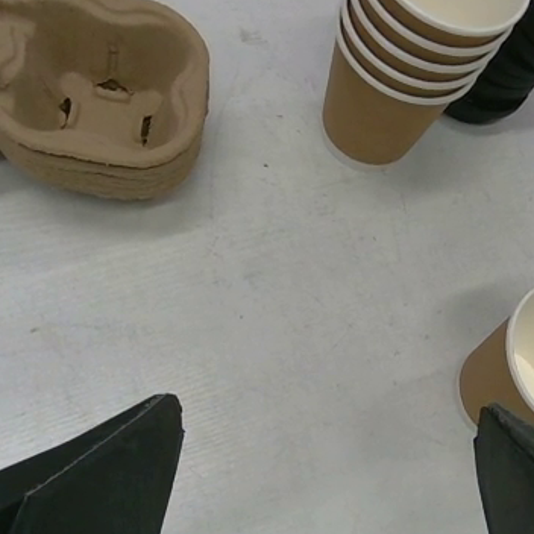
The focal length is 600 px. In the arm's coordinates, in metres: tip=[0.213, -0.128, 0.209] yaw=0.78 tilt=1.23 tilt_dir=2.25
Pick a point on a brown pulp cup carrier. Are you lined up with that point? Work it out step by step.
Brown pulp cup carrier: pixel (84, 81)
Where the gripper would land if lowered vertically: (242, 488)
Error right in the picture ≈ -0.110 m
Error up in the picture ≈ 0.220 m
Picture right, in the arm's axes = (cos(yaw), sin(yaw)) = (cos(0.78), sin(0.78)) = (0.711, 0.703)
Picture up, in the arm's axes = (-sin(yaw), cos(yaw)) = (-0.703, 0.711)
Move = error right × picture right + error up × picture up = -0.110 × (0.711, 0.703) + 0.220 × (-0.703, 0.711) = (-0.233, 0.079) m
Target = tip + move = (0.213, -0.128) + (-0.233, 0.079) = (-0.020, -0.049) m
Distance to move = √((-0.233)² + 0.079²) = 0.246 m
Lined up (within 0.02 m)? 0.246 ≥ 0.02, so no
